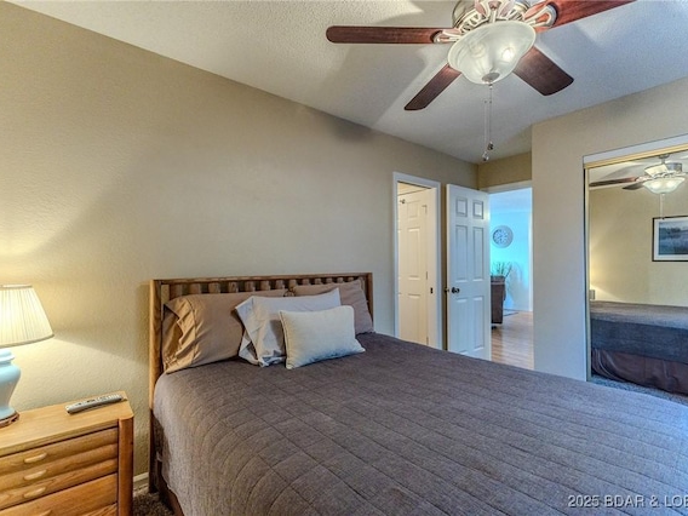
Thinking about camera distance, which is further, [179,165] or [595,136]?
[595,136]

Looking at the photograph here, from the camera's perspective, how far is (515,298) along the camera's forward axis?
325 inches

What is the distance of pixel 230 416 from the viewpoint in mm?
1273

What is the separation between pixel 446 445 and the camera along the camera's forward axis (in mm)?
1032

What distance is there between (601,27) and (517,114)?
3.68ft

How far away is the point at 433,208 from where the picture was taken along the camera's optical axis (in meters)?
3.82

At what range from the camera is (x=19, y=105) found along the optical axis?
5.66ft

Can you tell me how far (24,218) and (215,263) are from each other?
968mm

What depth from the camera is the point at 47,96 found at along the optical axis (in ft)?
5.88

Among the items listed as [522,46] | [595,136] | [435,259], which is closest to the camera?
[522,46]

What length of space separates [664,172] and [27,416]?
441 centimetres

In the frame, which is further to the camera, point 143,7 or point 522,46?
point 143,7

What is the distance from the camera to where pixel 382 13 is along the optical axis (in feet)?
5.68

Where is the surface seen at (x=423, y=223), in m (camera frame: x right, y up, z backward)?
(0.97, 0.42, -3.92)

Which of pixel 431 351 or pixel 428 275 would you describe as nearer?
pixel 431 351

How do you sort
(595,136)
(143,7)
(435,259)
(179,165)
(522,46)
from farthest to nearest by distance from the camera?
(435,259) → (595,136) → (179,165) → (143,7) → (522,46)

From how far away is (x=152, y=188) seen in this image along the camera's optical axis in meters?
2.08

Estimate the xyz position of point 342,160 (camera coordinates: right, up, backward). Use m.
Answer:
(-0.01, 0.90, -3.03)

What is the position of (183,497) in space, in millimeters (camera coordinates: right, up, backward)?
(-669, -1003, -1391)

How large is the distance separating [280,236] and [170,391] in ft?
4.34

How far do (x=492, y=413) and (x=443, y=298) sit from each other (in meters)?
2.59

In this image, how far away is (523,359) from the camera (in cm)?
420

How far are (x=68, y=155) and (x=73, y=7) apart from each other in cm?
75
